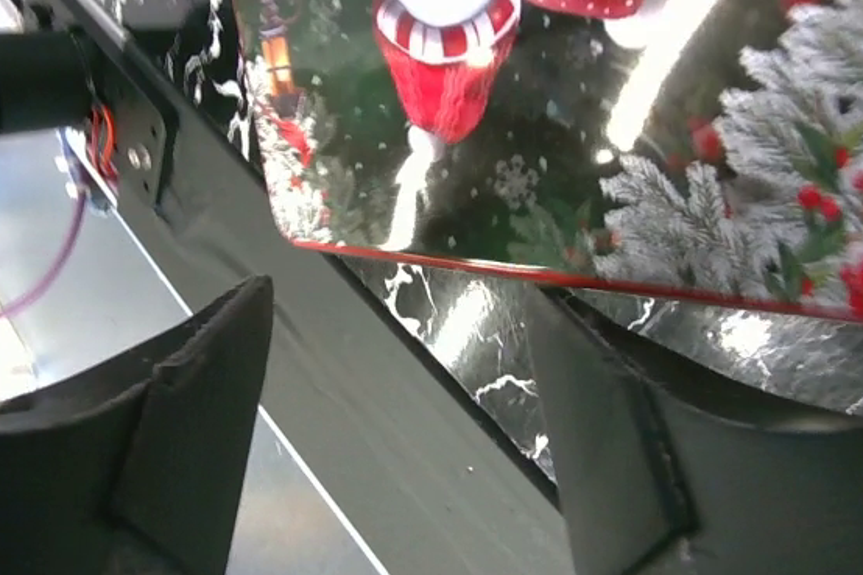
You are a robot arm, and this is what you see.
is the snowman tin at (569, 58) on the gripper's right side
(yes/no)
yes
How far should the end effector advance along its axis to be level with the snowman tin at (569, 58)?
1.2 cm
